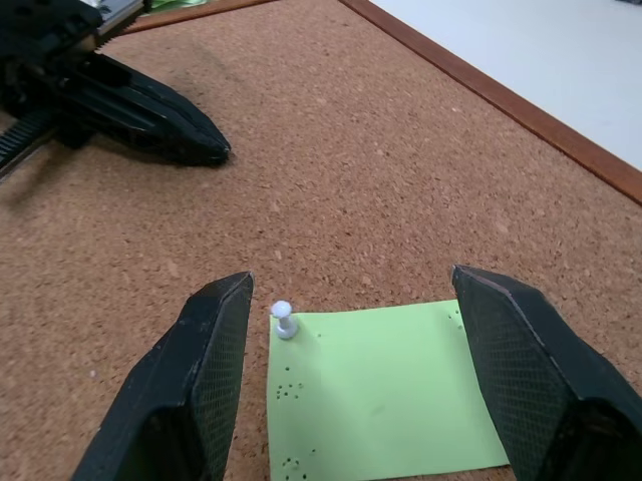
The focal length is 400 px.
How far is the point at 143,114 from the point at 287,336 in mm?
118

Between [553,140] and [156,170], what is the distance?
7.78 inches

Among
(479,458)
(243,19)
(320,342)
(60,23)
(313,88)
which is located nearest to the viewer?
(479,458)

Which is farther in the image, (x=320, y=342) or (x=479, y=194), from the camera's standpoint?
(x=479, y=194)

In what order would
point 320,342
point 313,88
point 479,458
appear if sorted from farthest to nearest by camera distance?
point 313,88 > point 320,342 > point 479,458

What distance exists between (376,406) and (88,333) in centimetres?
10.0

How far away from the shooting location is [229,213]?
0.17m

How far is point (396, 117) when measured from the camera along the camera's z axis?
21.5 centimetres

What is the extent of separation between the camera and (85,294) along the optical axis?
0.15 m

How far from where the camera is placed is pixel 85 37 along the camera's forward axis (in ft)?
0.55

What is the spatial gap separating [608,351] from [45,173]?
24.4 centimetres

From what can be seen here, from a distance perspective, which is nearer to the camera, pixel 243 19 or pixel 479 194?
pixel 479 194

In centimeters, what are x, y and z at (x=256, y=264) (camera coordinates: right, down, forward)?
(-2.3, 0.9, 15.5)

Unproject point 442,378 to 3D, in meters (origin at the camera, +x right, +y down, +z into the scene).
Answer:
(0.041, 0.044, 0.126)

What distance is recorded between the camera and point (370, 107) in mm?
221

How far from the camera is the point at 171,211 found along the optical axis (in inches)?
6.77

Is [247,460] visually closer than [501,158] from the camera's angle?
Yes

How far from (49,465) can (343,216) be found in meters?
0.13

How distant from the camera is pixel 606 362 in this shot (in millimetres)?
64

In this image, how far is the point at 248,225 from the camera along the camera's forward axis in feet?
0.55

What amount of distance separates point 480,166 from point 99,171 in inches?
7.19

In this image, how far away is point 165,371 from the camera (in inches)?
2.54

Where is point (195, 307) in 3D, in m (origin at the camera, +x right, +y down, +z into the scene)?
(-0.024, 0.013, 0.080)
